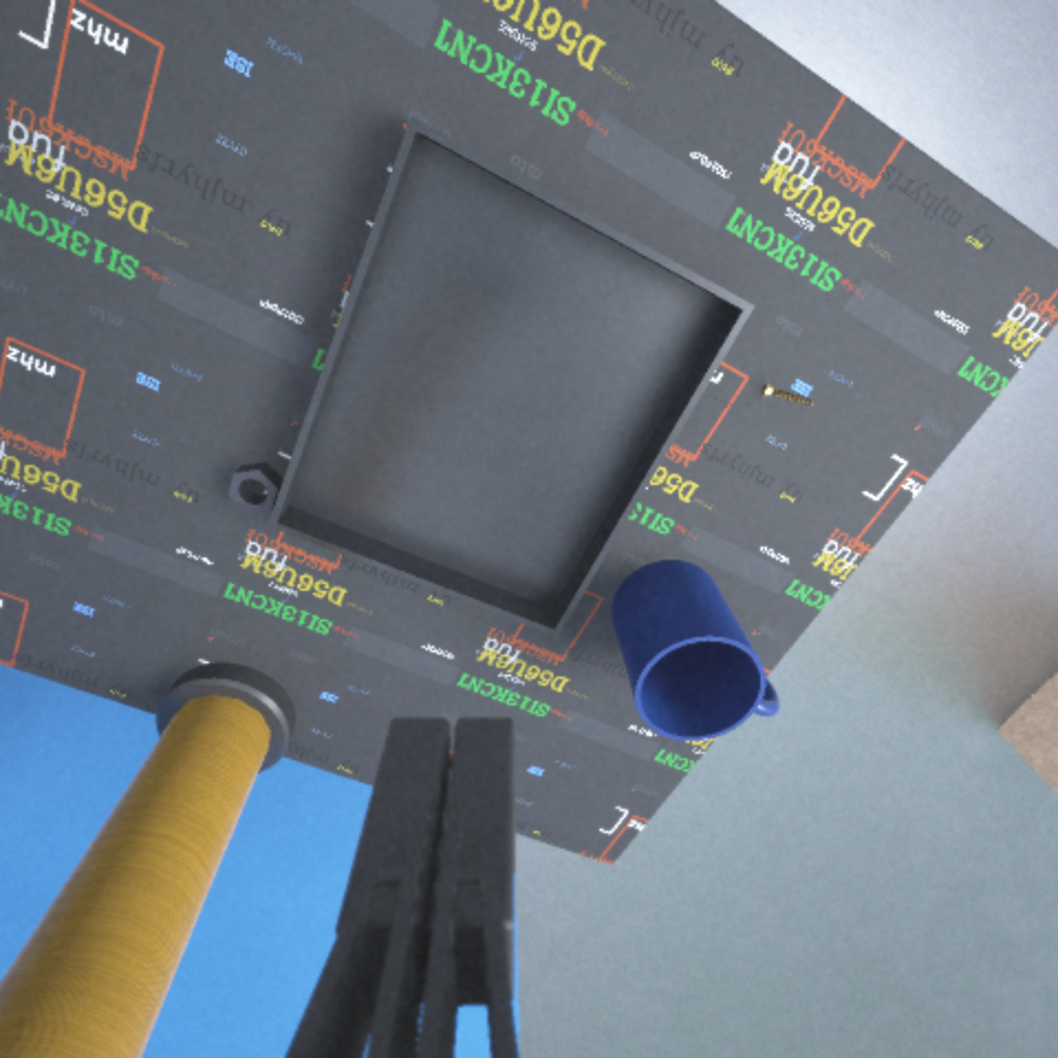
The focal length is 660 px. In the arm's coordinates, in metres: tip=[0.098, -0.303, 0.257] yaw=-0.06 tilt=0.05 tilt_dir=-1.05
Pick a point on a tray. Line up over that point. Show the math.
Tray: at (497, 386)
Spot straight below the gripper: (486, 367)
Gap right in the image ≈ 0.006 m
Gap up in the image ≈ -0.012 m
Image right, in the arm's axes = (cos(yaw), sin(yaw)) = (cos(-0.06), sin(-0.06)) = (0.998, -0.060)
Image up, in the arm's axes = (-sin(yaw), cos(yaw)) = (0.060, 0.998)
Move = gap right × image right + gap up × image up = 0.006 × (0.998, -0.060) + (-0.012) × (0.060, 0.998) = (0.005, -0.012) m
Target = tip + move = (0.098, -0.303) + (0.005, -0.012) = (0.103, -0.315) m
Distance to move = √(0.005² + (-0.012)²) = 0.013 m
Lined up before the move (within 0.02 m)? 0.013 < 0.02, so yes
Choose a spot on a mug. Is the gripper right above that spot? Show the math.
Mug: at (688, 675)
Spot straight below the gripper: (486, 367)
Gap right in the image ≈ 0.131 m
Gap up in the image ≈ -0.196 m
Image right, in the arm's axes = (cos(yaw), sin(yaw)) = (cos(-0.06), sin(-0.06)) = (0.998, -0.060)
Image up, in the arm's axes = (-sin(yaw), cos(yaw)) = (0.060, 0.998)
Move = gap right × image right + gap up × image up = 0.131 × (0.998, -0.060) + (-0.196) × (0.060, 0.998) = (0.119, -0.203) m
Target = tip + move = (0.098, -0.303) + (0.119, -0.203) = (0.217, -0.506) m
Distance to move = √(0.119² + (-0.203)²) = 0.235 m
Lined up (within 0.02 m)? 0.235 ≥ 0.02, so no
